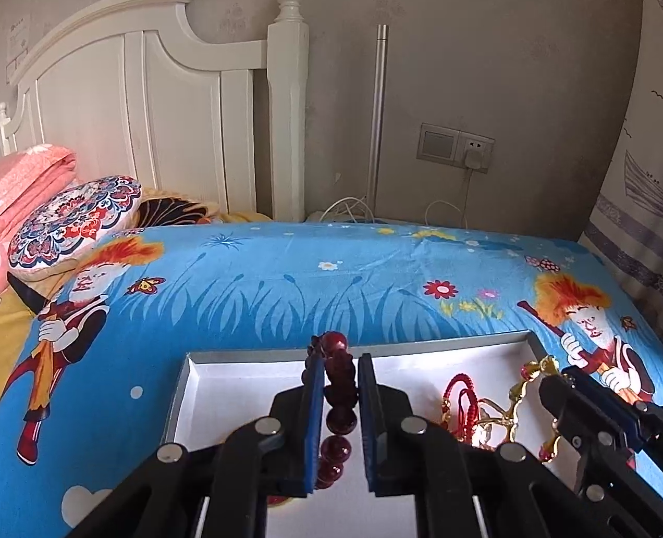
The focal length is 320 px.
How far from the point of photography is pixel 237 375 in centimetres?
22.7

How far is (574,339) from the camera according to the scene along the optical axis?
0.28 meters

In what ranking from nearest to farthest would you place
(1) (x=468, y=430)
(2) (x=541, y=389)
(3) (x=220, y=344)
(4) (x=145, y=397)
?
(2) (x=541, y=389) < (1) (x=468, y=430) < (4) (x=145, y=397) < (3) (x=220, y=344)

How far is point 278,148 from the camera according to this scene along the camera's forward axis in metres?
0.69

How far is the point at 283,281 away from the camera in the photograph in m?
0.34

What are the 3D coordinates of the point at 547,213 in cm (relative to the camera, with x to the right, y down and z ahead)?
(55.7, -15.1, 69.0)

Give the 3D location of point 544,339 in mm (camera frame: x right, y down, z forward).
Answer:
(225, 72, 279)

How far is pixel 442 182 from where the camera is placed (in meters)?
0.72

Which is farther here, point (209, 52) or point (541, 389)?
point (209, 52)

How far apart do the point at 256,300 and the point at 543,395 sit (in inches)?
10.46

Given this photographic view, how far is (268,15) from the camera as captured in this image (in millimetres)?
565

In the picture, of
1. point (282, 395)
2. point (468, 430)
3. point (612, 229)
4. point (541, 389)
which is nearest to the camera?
point (282, 395)

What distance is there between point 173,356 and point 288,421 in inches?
8.44

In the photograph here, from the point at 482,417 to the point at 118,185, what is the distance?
79.1 centimetres

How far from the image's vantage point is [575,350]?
0.864ft

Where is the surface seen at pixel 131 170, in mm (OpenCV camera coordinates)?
(-603, -306, 804)

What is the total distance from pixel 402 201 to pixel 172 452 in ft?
2.51

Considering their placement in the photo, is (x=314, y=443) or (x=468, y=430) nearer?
(x=314, y=443)

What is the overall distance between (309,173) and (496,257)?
0.52m

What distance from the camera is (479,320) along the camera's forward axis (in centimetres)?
30.3

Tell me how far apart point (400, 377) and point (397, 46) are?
66.4 cm

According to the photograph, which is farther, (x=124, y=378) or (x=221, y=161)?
(x=221, y=161)

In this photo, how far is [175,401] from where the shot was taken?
0.606ft
